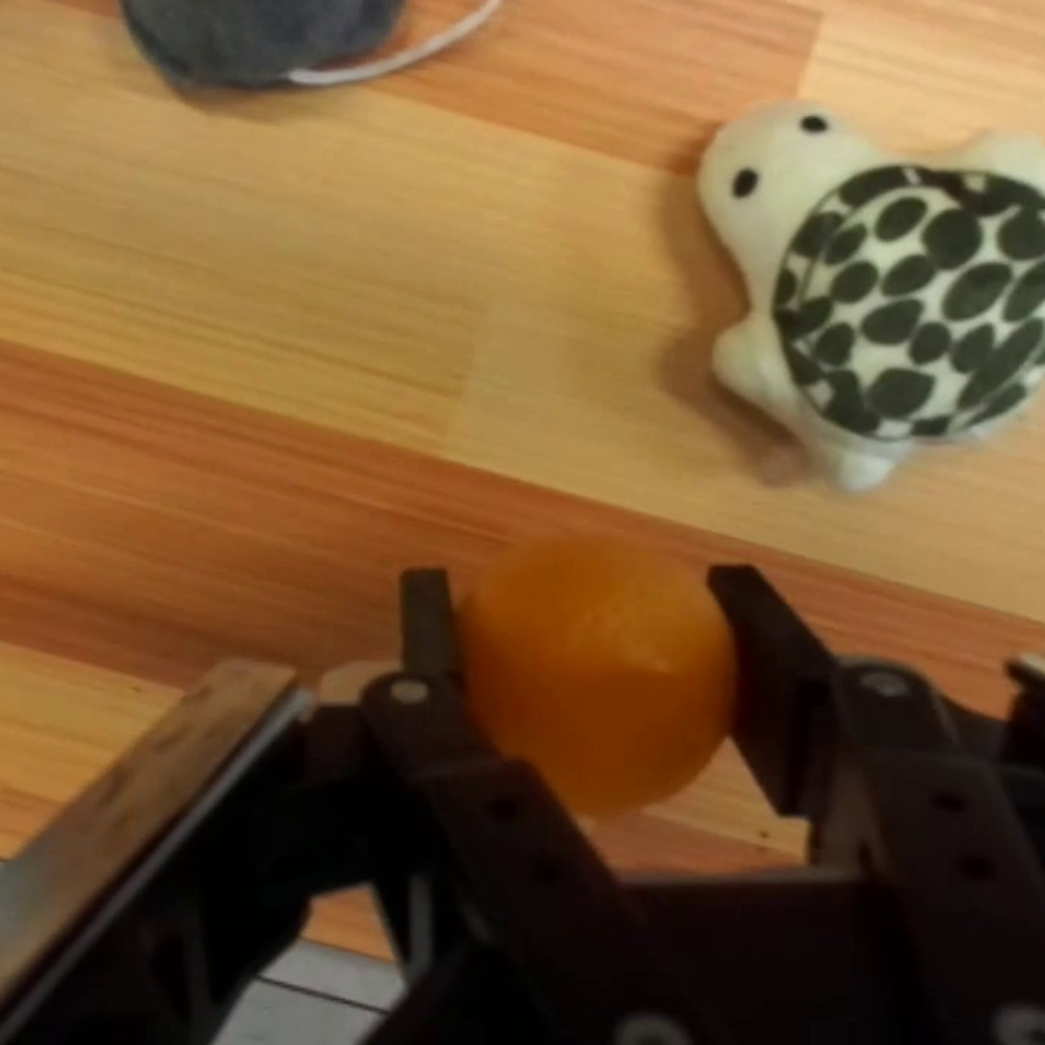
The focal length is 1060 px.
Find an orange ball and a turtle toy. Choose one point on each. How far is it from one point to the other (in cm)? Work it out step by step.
Orange ball: at (600, 675), depth ≈ 14.4 cm
Turtle toy: at (932, 296), depth ≈ 16.5 cm
Offset across the image ≈ 7.8 cm
Depth offset = 16.5 - 14.4 = 2.1 cm
Straight-line distance = sqrt(offset across the image^2 + depth offset^2) = sqrt(7.8^2 + 2.1^2) = 8.1 cm
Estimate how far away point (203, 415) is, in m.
0.21
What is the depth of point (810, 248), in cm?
16.8
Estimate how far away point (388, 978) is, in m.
0.24
